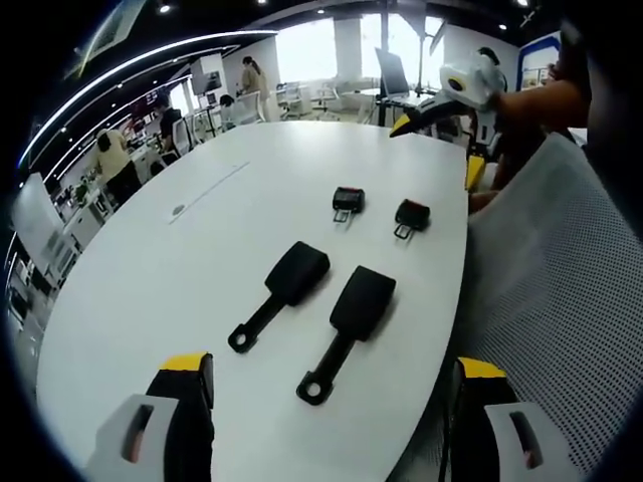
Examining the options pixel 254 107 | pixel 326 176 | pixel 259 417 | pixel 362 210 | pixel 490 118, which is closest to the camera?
pixel 259 417

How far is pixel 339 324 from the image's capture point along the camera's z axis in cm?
20.7

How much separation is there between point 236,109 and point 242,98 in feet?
0.760

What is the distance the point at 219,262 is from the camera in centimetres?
29.9

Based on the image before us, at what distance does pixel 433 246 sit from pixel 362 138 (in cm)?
49.9

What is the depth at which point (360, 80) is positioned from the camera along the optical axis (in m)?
2.798

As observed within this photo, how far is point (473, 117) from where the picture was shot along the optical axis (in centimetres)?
21.0

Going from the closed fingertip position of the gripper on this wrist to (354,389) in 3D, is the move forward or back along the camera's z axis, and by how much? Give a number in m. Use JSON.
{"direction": "forward", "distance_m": 0.068}

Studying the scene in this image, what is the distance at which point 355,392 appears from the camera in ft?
0.596

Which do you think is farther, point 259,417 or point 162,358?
point 162,358

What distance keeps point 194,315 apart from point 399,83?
132.5cm

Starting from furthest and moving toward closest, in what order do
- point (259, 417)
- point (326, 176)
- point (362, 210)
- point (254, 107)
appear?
1. point (254, 107)
2. point (326, 176)
3. point (362, 210)
4. point (259, 417)

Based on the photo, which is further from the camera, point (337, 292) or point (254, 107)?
point (254, 107)

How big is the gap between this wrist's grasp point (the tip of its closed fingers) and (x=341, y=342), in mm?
101

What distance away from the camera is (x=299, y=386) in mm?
179

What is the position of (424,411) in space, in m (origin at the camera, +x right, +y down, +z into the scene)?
(0.097, 0.161, 0.160)

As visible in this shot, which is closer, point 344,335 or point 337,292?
point 344,335

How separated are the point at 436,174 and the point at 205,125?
353.6cm

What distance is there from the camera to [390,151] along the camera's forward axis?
0.544 m

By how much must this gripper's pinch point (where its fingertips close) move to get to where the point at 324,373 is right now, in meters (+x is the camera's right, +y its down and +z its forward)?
(-0.010, 0.060, 0.075)

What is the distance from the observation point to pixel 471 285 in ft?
0.828

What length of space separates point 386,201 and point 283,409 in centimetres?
35.9

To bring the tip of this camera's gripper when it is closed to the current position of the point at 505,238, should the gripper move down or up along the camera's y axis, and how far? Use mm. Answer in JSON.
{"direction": "up", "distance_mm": 80}

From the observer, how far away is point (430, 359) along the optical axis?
19.6 centimetres

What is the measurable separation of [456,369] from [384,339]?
14.2 centimetres

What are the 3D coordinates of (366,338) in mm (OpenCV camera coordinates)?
(37, 89, 210)

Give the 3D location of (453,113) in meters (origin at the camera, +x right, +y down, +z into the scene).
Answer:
(0.188, -0.216, 0.234)
